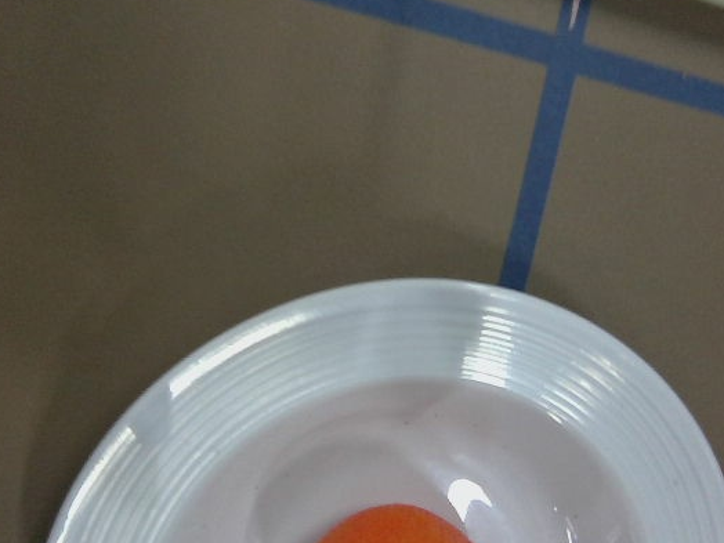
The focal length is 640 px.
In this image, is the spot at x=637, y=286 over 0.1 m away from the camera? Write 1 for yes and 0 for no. 1
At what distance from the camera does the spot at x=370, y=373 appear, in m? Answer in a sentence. The range from the camera to the spot at x=370, y=373 is 0.184 m.
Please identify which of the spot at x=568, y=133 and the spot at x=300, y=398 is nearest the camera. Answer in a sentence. In this photo, of the spot at x=568, y=133 and the spot at x=300, y=398, the one closer to the camera is the spot at x=300, y=398.
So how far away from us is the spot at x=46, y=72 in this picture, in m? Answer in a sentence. In camera coordinates, the spot at x=46, y=72 has a depth of 0.193 m.
